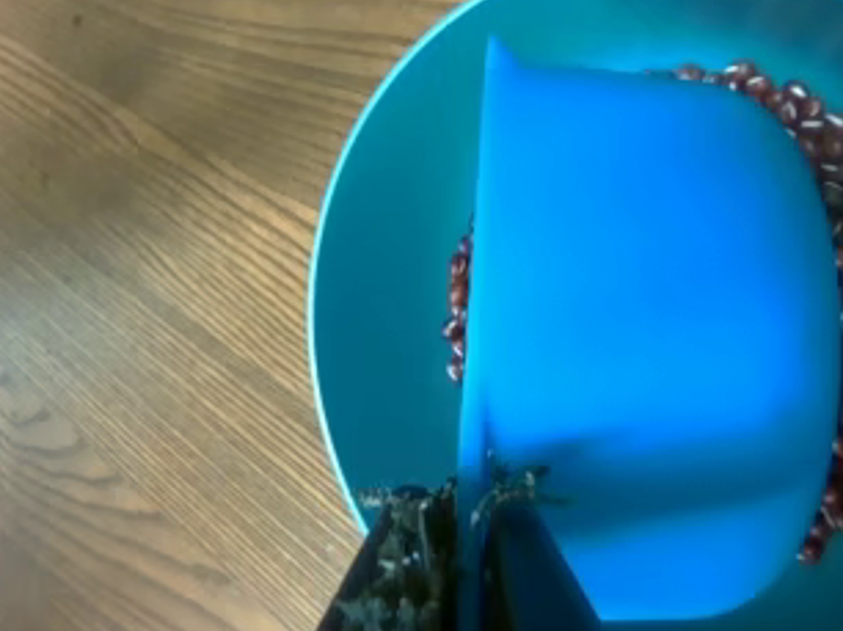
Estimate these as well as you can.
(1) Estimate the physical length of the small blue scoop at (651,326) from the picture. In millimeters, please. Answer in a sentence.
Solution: At its longest, the small blue scoop at (651,326) measures roughly 69 mm.
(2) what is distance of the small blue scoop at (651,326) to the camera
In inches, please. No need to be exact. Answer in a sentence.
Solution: The small blue scoop at (651,326) has a depth from the camera of 4 in.
